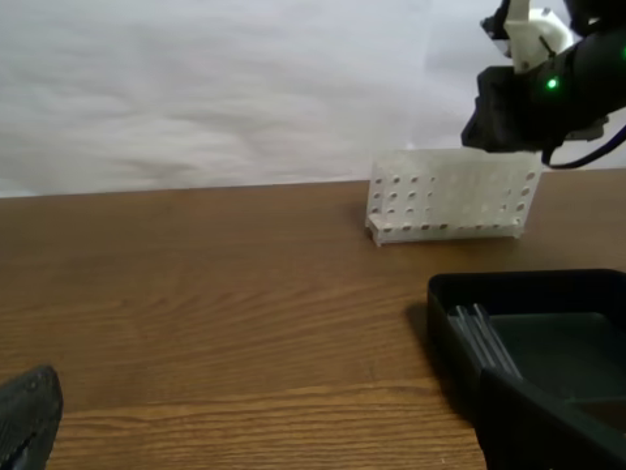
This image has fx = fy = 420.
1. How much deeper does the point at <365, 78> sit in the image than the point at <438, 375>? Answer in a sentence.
It's 26 centimetres deeper.
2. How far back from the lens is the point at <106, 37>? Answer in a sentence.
I'd estimate 50 centimetres.
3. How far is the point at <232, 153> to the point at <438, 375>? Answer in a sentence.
The distance is about 41 centimetres.
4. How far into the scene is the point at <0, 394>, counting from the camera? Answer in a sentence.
That's 7 centimetres.
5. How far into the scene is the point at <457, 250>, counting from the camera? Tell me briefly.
Roughly 50 centimetres.
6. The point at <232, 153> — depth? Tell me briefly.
61 centimetres, roughly.
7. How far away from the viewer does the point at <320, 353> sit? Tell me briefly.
Maybe 34 centimetres.
